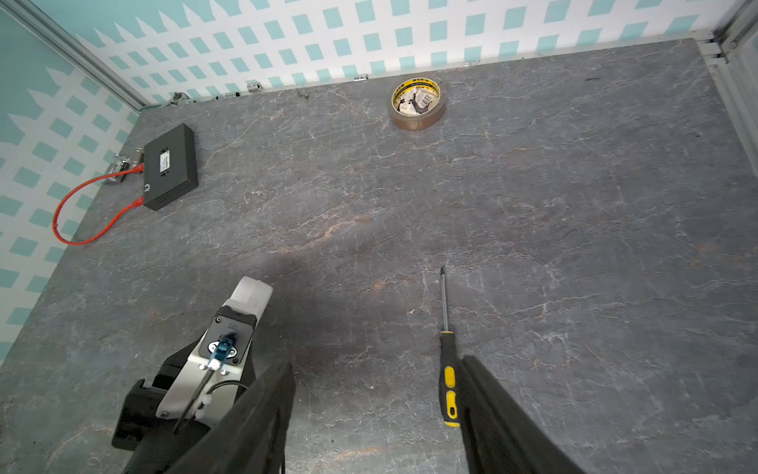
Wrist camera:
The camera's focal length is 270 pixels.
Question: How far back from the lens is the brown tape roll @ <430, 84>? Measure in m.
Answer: 0.467 m

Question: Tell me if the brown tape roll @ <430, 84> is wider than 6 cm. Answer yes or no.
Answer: yes

